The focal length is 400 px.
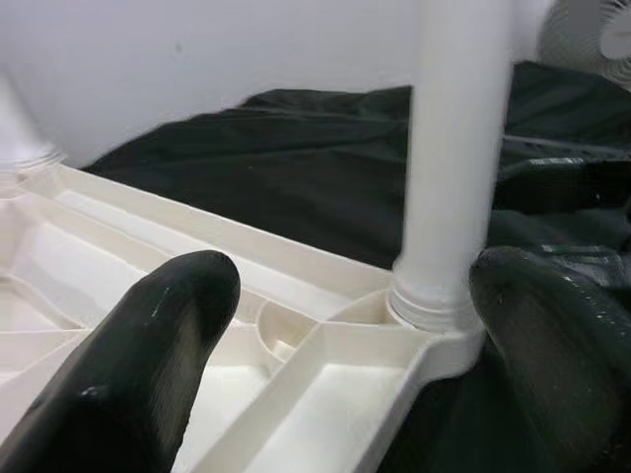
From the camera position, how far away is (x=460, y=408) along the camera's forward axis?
19.0cm

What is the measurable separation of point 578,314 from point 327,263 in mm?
173

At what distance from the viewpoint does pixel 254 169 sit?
418 millimetres

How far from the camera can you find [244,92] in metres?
0.621

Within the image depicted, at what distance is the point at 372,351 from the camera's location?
0.191 meters

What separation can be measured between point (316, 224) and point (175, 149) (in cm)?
24.2

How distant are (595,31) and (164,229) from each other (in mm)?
581

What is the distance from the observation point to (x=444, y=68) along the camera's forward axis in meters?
0.139

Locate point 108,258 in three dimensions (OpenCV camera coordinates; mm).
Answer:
(-154, 18, 296)

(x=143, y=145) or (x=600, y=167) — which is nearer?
(x=600, y=167)

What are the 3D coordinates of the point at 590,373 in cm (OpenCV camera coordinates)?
(4.2, 2.1, 6.1)

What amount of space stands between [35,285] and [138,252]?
71mm

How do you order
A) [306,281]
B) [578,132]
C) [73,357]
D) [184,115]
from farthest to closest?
[184,115]
[578,132]
[306,281]
[73,357]

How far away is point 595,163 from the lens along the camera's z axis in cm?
18.0

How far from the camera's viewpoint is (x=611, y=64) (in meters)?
0.508

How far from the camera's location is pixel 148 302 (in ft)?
0.223

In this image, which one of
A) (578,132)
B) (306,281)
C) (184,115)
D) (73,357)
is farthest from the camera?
(184,115)

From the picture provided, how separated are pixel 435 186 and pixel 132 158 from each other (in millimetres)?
392

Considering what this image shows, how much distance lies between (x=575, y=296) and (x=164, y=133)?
517 mm

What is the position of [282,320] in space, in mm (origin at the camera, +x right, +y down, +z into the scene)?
(-18, 45, 209)

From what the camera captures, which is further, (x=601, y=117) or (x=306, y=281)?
(x=601, y=117)

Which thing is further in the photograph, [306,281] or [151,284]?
[306,281]

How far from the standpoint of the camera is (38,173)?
38.7 centimetres
